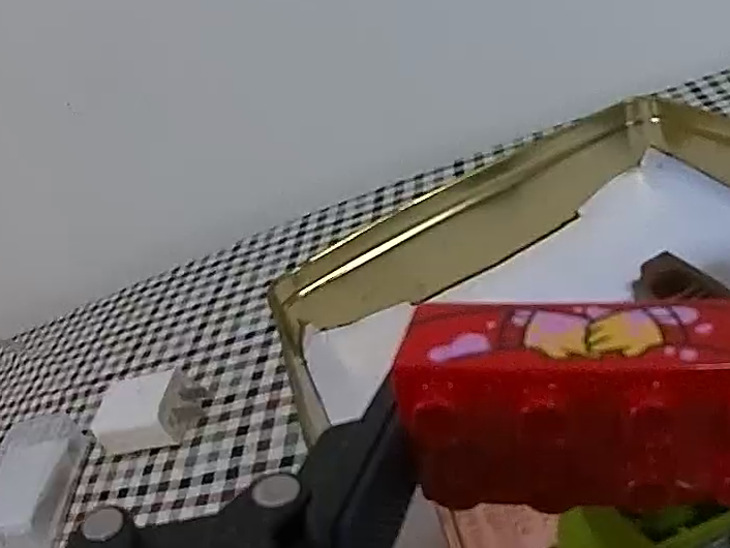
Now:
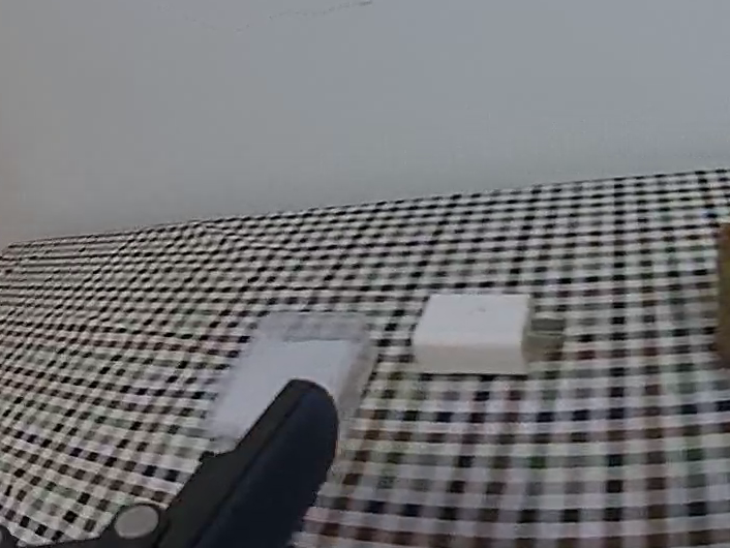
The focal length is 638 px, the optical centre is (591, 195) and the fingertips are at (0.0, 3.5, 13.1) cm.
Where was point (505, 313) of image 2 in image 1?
[153, 392]
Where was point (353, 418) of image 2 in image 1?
[68, 504]
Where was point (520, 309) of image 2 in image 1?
[164, 385]
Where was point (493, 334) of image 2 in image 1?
[142, 414]
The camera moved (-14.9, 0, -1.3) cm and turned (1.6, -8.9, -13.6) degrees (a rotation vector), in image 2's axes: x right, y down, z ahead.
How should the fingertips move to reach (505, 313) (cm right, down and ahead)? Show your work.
In image 1: (153, 392)
Lens distortion: too large to triangulate
Depth ≈ 29.0 cm
Right of the camera ≈ -4.0 cm
Down from the camera ≈ 5.5 cm
Offset = (right, down, depth) - fingertips = (-4.0, 5.5, 29.0) - (0.0, 3.5, 13.1) = (-4.0, 2.0, 15.9) cm
Between the fingers? no
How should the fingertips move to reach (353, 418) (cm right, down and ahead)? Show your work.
In image 1: (68, 504)
Lens distortion: too large to triangulate
Depth ≈ 25.5 cm
Right of the camera ≈ -10.5 cm
Down from the camera ≈ 9.8 cm
Offset = (right, down, depth) - fingertips = (-10.5, 9.8, 25.5) - (0.0, 3.5, 13.1) = (-10.5, 6.3, 12.4) cm
Between the fingers? no
